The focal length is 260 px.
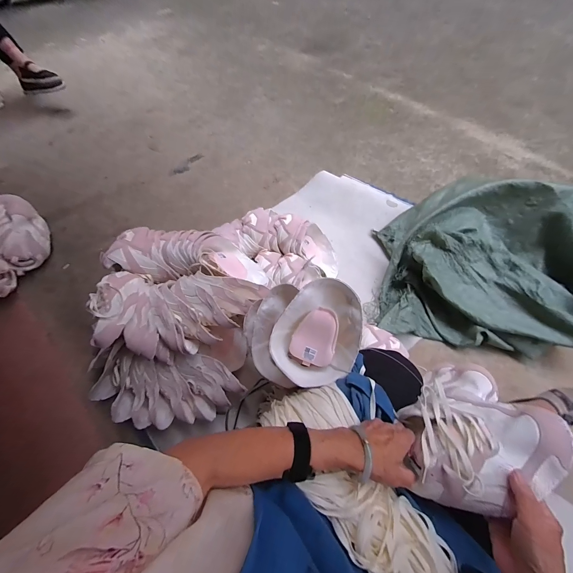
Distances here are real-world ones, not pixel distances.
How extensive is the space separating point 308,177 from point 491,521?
128.5 cm

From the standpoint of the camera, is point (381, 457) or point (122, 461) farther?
point (381, 457)

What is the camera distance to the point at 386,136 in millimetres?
1464

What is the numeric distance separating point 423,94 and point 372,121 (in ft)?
1.61

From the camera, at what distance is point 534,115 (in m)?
1.57

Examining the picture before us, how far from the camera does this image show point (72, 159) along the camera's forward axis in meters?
1.33

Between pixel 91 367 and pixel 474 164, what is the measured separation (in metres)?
1.87

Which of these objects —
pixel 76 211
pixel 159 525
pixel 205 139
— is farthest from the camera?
pixel 205 139

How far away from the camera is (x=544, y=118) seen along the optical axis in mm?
1555

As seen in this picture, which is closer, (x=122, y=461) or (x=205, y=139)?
(x=122, y=461)

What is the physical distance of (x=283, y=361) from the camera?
0.53 m

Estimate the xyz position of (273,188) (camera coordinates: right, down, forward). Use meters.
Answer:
(-0.063, -0.469, 1.260)

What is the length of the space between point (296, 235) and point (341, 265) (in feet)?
0.84

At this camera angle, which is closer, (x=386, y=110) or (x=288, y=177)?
(x=288, y=177)

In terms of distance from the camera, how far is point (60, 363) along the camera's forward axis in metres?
1.12

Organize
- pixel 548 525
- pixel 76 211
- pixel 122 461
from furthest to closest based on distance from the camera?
pixel 76 211 → pixel 548 525 → pixel 122 461

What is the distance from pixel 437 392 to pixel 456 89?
220.4 centimetres

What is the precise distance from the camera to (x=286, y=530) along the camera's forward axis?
0.29 meters

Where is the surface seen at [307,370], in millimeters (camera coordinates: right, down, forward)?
(42, 171, 537)

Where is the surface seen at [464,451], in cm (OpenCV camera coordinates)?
(24.1, 22.3, 35.3)

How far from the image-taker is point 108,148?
4.624ft

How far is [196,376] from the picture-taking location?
0.71 m

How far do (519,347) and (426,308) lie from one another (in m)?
0.29
